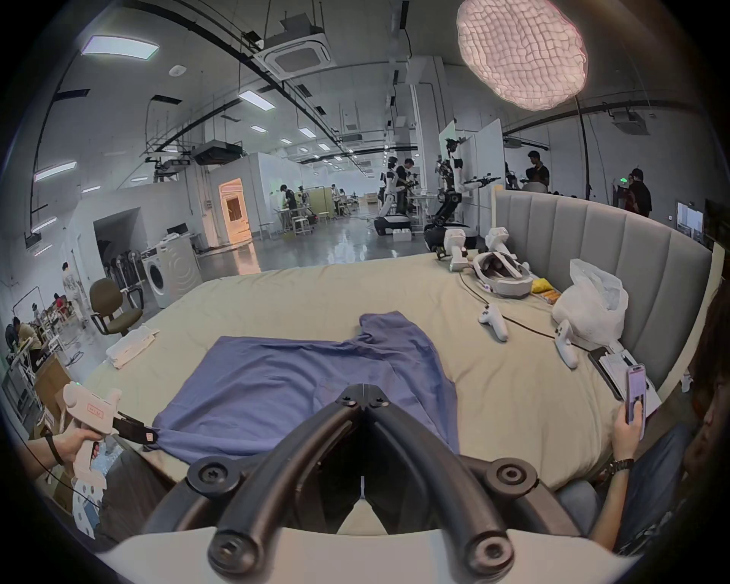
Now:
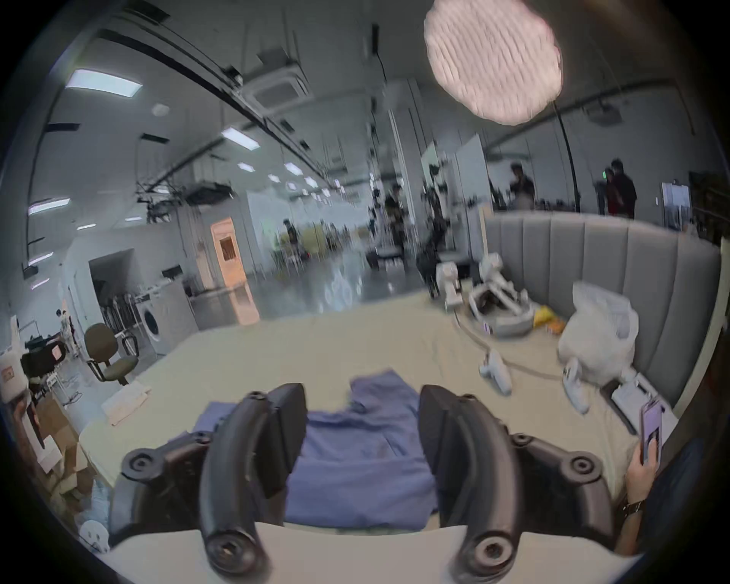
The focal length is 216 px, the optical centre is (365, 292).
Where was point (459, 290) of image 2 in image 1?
[464, 253]
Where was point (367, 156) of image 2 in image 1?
[384, 126]
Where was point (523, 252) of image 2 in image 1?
[528, 227]
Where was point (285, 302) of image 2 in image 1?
[289, 262]
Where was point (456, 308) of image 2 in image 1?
[460, 269]
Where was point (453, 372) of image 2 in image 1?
[454, 319]
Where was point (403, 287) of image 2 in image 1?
[408, 252]
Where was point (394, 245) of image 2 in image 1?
[403, 213]
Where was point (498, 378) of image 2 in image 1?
[495, 326]
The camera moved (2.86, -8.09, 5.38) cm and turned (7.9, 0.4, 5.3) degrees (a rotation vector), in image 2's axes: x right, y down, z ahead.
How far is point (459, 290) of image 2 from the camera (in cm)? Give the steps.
In image 1: (464, 253)
Lens distortion: too large to triangulate
Depth ~ 90.5 cm
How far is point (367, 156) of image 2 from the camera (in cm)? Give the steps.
In image 1: (384, 126)
Lens distortion: too large to triangulate
Depth ~ 682.0 cm
